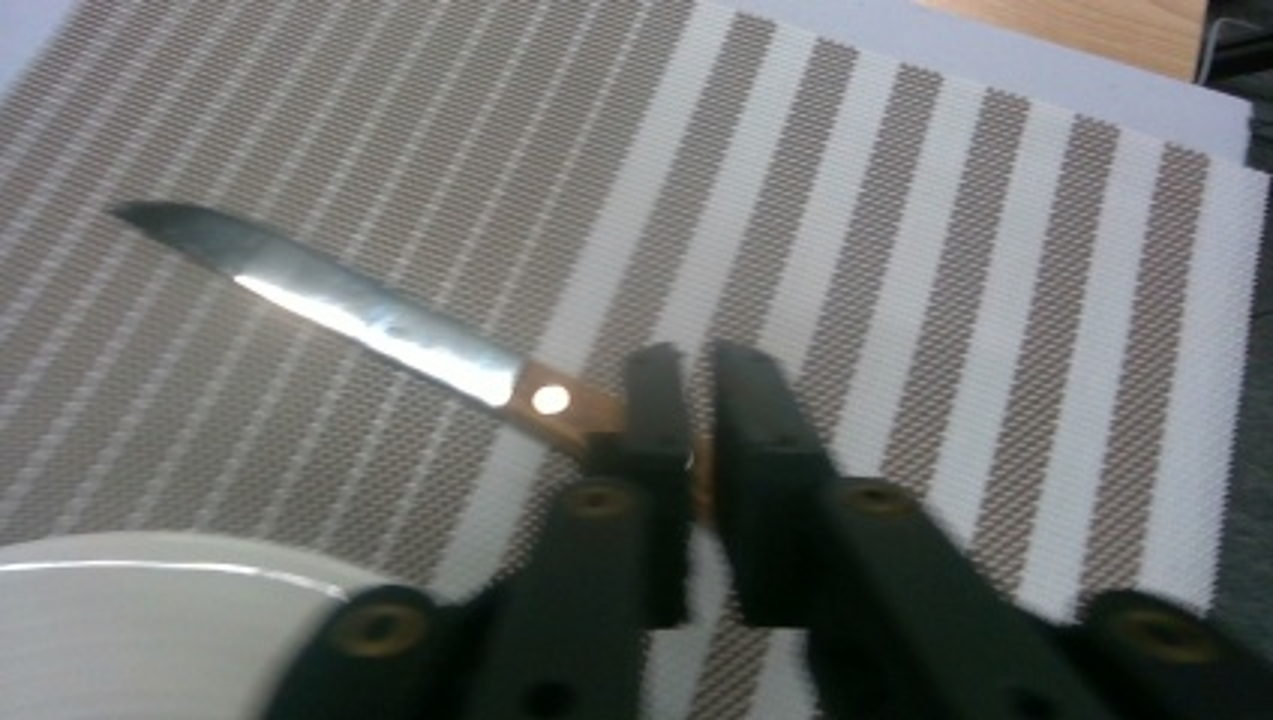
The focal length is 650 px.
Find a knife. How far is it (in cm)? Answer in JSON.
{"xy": [562, 409], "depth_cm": 13.5}
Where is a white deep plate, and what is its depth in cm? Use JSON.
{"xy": [157, 622], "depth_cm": 9.8}
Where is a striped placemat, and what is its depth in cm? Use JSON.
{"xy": [619, 172], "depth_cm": 15.8}
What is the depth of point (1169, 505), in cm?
13.8
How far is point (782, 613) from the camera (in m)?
0.080
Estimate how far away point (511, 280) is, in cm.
14.9
